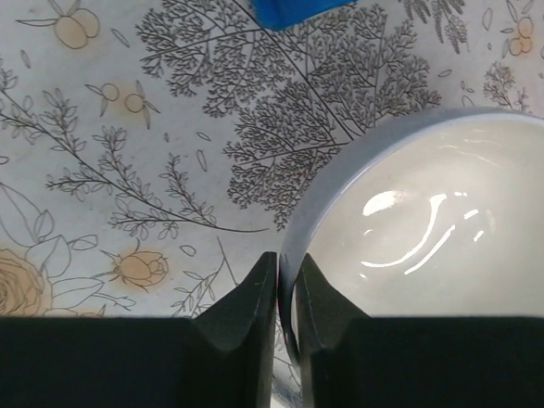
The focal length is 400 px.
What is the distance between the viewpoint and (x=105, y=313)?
171 millimetres

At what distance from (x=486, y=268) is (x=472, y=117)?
0.083 m

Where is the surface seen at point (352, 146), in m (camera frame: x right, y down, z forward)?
(0.027, -0.019, 0.130)

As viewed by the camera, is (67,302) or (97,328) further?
(67,302)

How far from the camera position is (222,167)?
16.6 centimetres

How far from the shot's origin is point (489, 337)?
0.106ft

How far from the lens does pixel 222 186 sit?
168 millimetres

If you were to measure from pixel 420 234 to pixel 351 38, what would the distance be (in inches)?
3.51

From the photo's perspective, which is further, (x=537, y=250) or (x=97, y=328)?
(x=537, y=250)

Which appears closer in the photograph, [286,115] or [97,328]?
[97,328]

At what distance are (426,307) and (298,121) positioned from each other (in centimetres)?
10.0

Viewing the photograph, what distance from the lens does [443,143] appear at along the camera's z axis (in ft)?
0.480

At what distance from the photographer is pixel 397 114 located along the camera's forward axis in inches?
7.02

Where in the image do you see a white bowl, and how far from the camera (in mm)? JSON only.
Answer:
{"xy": [464, 229], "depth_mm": 169}

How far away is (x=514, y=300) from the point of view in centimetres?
16.0

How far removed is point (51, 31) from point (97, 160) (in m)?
0.046

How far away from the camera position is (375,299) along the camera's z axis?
0.177m

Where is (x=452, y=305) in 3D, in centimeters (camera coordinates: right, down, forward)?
(8.0, 4.5, 17.1)
